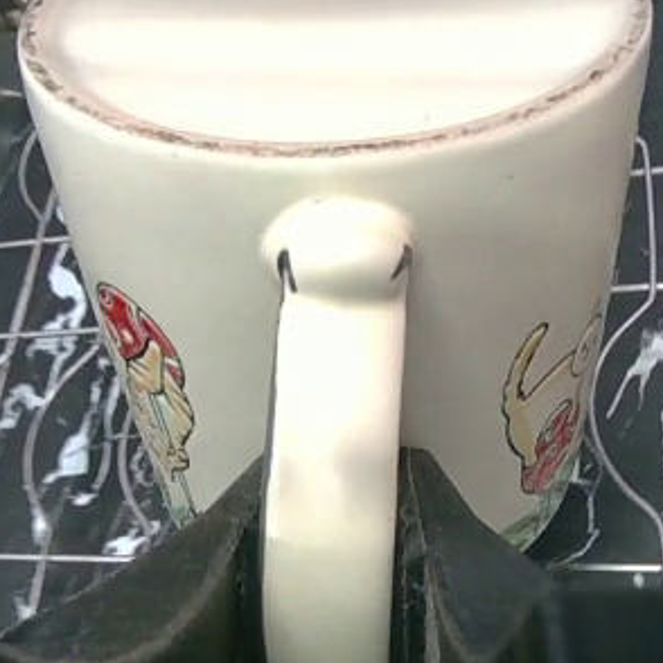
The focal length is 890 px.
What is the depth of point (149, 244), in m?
0.12
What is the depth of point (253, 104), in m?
0.12
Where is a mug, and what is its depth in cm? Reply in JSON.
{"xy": [334, 120], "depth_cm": 11.5}
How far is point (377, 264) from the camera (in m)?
0.11
